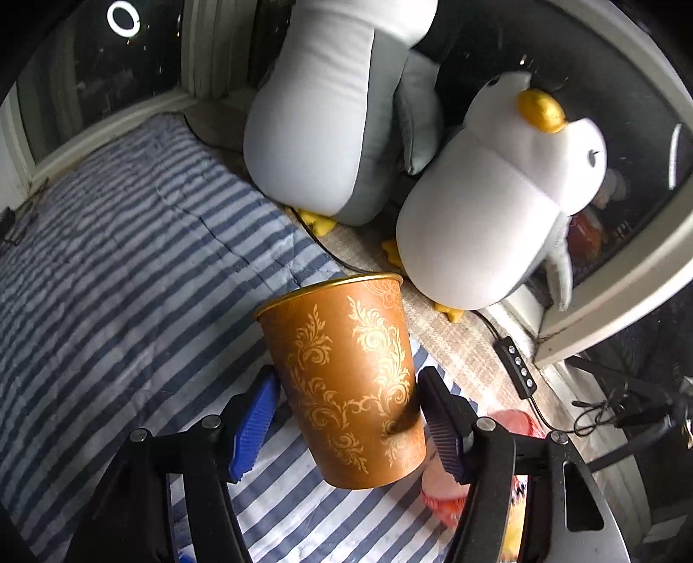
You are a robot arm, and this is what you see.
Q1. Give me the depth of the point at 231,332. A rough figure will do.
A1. 18 centimeters

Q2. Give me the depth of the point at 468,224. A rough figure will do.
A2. 18 centimeters

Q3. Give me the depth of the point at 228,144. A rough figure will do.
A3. 29 centimeters

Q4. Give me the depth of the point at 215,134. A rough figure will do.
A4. 30 centimeters

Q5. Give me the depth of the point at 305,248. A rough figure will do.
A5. 23 centimeters

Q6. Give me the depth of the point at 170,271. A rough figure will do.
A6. 19 centimeters

